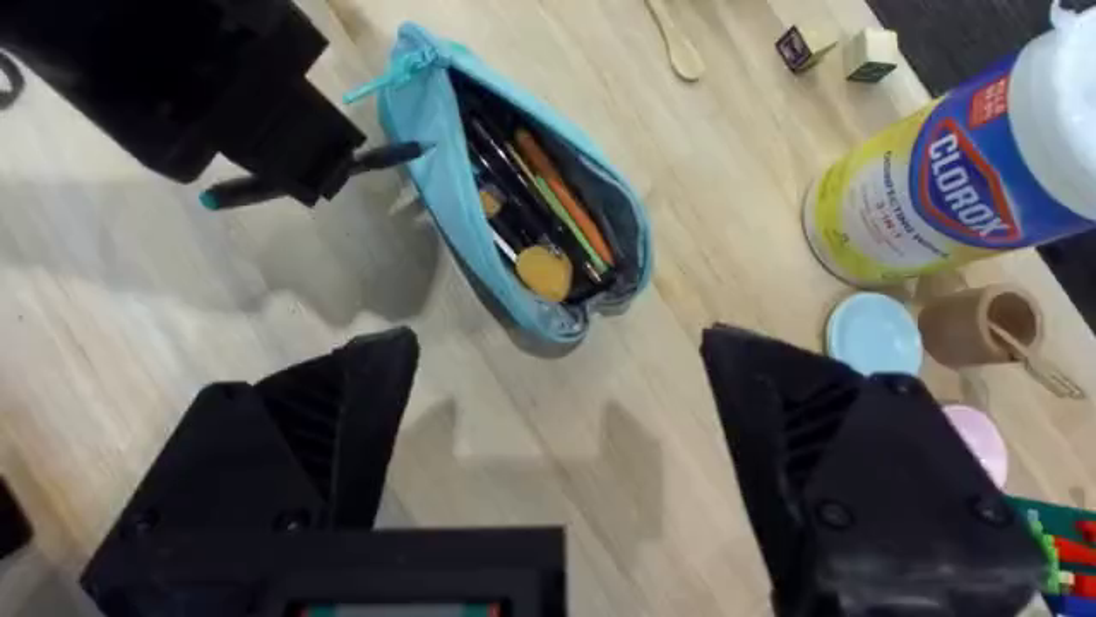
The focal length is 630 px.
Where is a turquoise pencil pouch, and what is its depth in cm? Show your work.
Position in the image: (512, 204)
Opposite edges: (390, 54), (615, 310)
Size in the image = sqrt((615 - 390)**2 + (310 - 54)**2) = 341 px
Physical size ~ 21.5 cm
Distance from the camera = focal length * physical size / size in the image = 630 * 21.5 / 341 = 39.7 cm
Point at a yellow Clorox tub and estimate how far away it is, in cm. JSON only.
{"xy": [934, 180], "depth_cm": 37.0}
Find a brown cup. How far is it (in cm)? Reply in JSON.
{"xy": [983, 321], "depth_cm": 45.2}
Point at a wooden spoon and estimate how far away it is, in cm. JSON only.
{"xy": [675, 40], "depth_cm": 50.4}
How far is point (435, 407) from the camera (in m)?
0.422
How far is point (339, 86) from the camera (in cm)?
44.6
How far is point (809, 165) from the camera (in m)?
0.511
